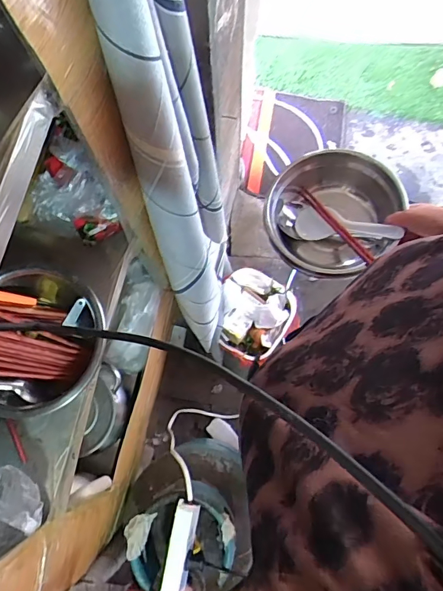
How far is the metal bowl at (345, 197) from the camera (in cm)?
72.5
